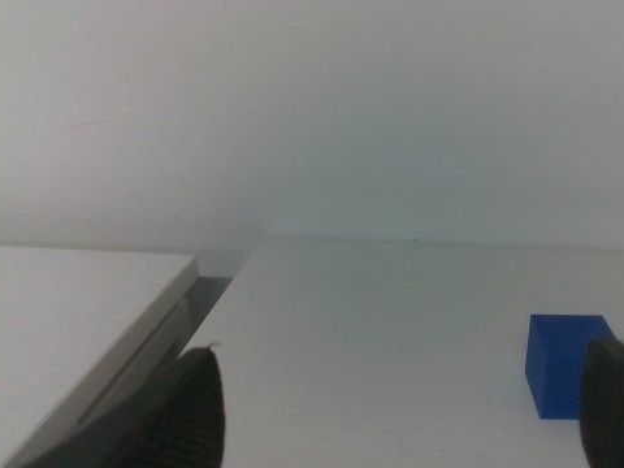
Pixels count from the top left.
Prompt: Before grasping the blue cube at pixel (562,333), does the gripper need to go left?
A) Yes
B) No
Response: B

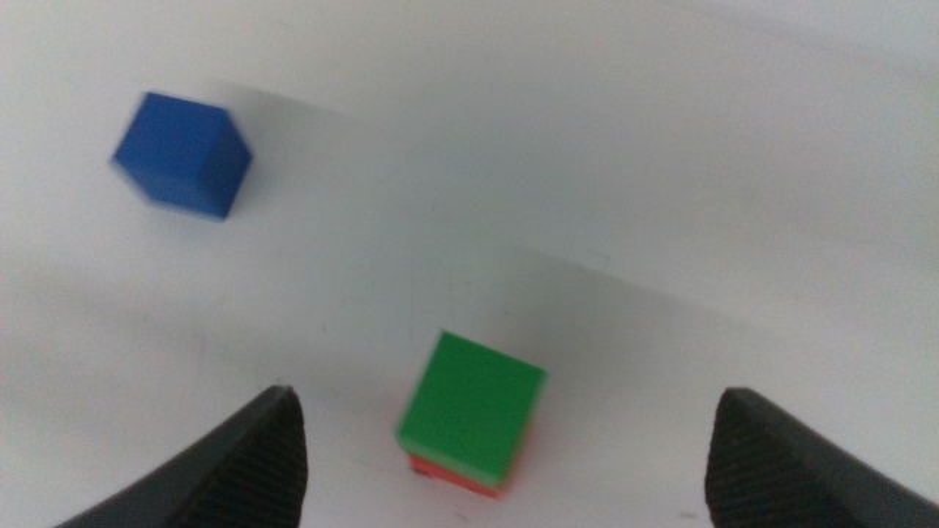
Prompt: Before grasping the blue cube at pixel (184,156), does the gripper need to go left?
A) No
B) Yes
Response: B

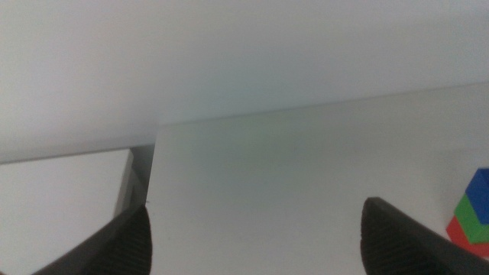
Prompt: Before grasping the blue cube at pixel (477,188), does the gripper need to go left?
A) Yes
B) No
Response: B

